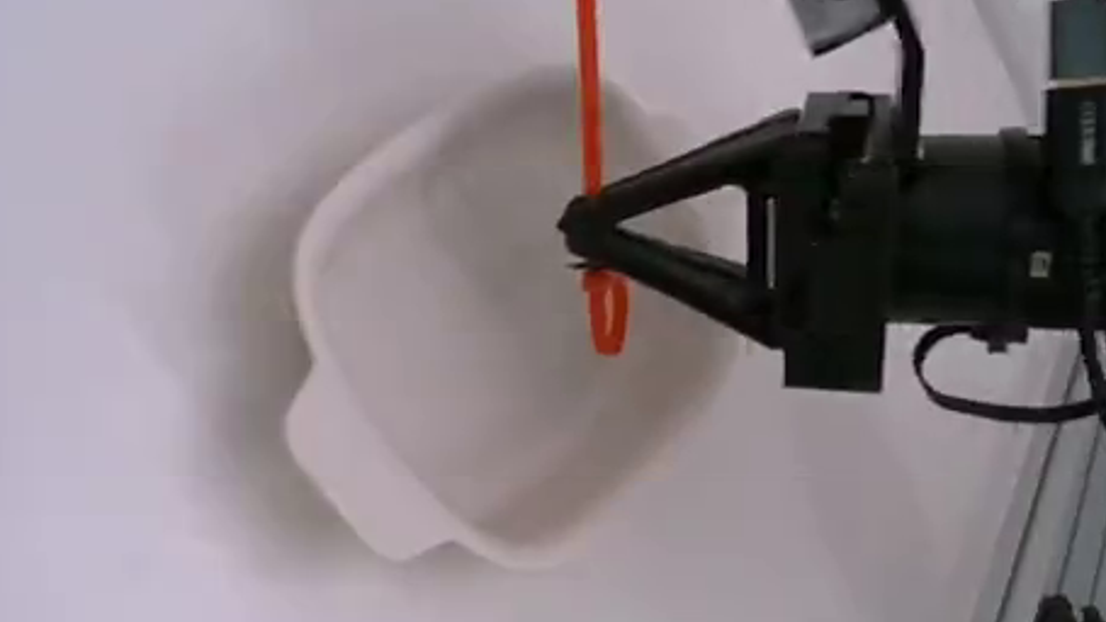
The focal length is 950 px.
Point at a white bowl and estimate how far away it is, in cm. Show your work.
Pixel: (460, 411)
Edge pixels: (369, 158), (592, 526)
Span in the image = sqrt((592 - 369)^2 + (526 - 158)^2) = 430 px
Actual span: about 14.2 cm
Depth = focal length * actual span / span in the image = 950 * 14.2 / 430 = 31.4 cm
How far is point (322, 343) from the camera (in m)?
0.269
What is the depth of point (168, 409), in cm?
27.6
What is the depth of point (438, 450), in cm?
33.5
